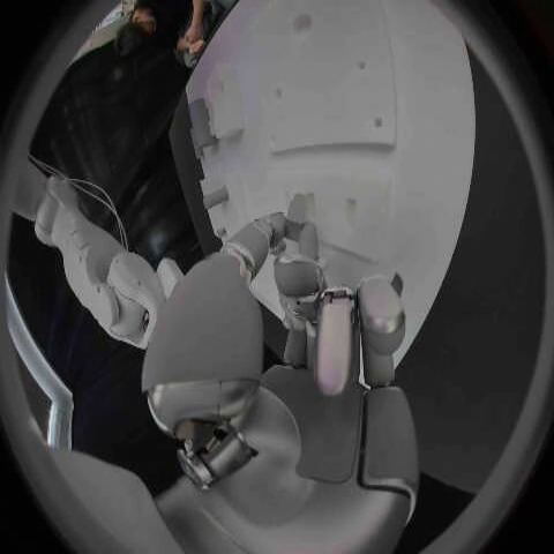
depth of the plate at (x=381, y=151)
Measure in inches.
Answer: 3.0
For this photo, is the surface at (x=221, y=214) or the surface at (x=358, y=252) closer to the camera?
Answer: surface at (x=358, y=252)
Is the surface at (x=406, y=170) nearer to the camera than the surface at (x=223, y=140), or the other way round?
Answer: surface at (x=406, y=170)
Which is closer to where the photo was taken from, the surface at (x=336, y=217) or the surface at (x=259, y=150)?
Answer: surface at (x=336, y=217)
Camera-to-surface at (x=362, y=139) range, in inches?
Answer: 3.0
I'm wondering how far the plate at (x=381, y=151) is from the surface at (x=259, y=150). Measure in inches.
Answer: 4.9
